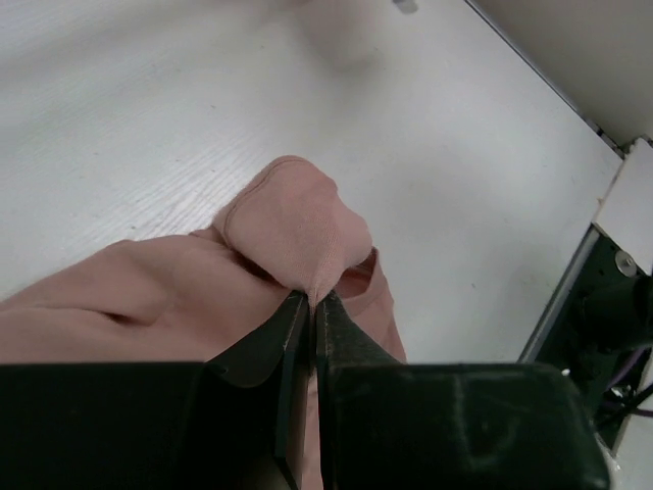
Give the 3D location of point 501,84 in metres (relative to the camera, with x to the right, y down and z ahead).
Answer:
(0.206, -0.200, 0.475)

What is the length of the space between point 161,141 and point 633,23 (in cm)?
53.8

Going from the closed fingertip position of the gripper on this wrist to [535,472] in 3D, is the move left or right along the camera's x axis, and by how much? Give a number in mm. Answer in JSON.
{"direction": "right", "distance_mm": 21}

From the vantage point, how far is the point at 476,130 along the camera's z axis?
434 millimetres

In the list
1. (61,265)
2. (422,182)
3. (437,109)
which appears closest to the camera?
(61,265)

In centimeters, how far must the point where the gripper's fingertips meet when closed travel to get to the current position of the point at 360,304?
14.1

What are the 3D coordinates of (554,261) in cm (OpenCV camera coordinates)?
(23.4, 1.2, 41.1)

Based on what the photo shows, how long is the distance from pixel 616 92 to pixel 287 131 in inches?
17.89

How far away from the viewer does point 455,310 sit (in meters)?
0.352

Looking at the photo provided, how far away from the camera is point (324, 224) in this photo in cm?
16.1

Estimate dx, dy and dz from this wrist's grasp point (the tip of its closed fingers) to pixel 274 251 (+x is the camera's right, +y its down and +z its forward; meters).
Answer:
(-0.016, -0.016, 0.014)

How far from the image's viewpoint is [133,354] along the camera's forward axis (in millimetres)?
245

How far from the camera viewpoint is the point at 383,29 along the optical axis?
435mm

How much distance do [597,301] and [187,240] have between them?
367 mm

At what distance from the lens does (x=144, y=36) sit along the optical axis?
33.6 centimetres

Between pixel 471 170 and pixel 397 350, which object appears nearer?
pixel 397 350

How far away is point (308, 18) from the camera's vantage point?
40.3 centimetres

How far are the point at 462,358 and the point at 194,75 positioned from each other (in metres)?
0.334

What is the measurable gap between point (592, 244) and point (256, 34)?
41.4 cm

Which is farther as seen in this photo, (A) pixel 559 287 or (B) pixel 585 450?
(A) pixel 559 287

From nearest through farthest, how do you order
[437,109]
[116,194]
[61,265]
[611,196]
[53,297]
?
[53,297], [61,265], [116,194], [437,109], [611,196]

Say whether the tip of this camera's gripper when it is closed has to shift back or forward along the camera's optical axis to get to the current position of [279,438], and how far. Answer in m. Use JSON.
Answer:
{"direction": "back", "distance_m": 0.084}

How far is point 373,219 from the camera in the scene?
35.4cm

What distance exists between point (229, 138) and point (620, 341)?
391 mm

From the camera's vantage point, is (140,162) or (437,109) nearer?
(140,162)

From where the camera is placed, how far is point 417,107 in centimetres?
41.5

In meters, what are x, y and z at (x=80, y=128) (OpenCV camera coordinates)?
(-0.186, -0.091, 0.294)
